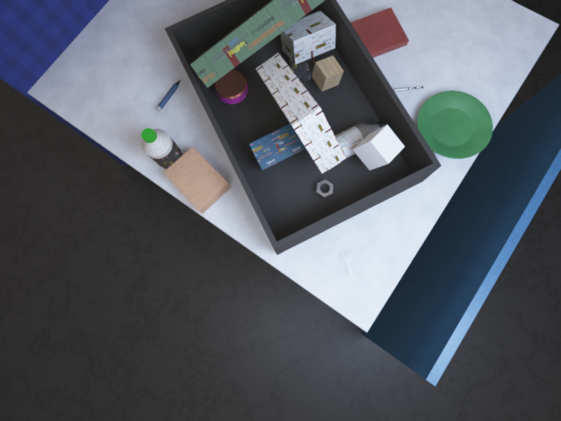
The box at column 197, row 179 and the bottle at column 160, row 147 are 11.4 centimeters apart.
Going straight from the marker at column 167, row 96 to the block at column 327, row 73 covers 41.9 centimeters.
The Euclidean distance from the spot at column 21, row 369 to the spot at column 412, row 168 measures 161.3 centimeters.
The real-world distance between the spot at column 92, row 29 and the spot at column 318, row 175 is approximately 76.7 centimeters.
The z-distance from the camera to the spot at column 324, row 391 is 135.0 centimeters.
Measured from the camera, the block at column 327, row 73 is 87.1 centimeters away.
